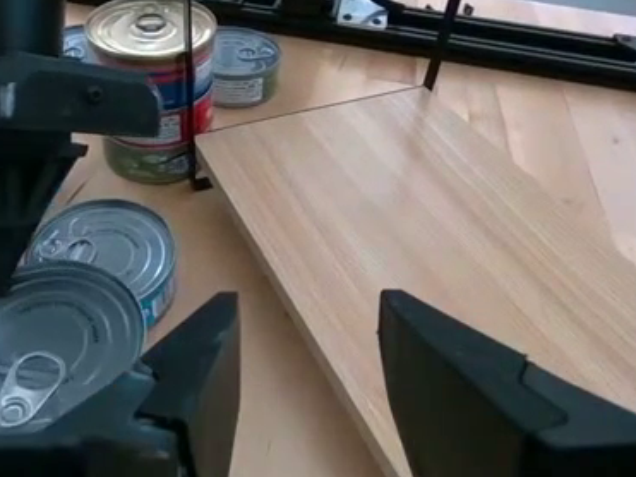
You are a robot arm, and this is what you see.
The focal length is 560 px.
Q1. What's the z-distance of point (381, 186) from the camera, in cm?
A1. around 36.5cm

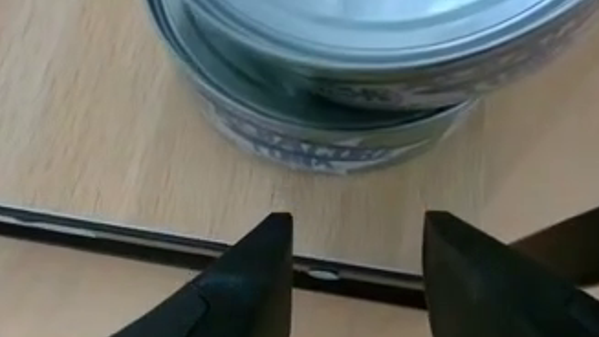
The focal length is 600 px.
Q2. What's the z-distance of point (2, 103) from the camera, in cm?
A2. around 19.1cm

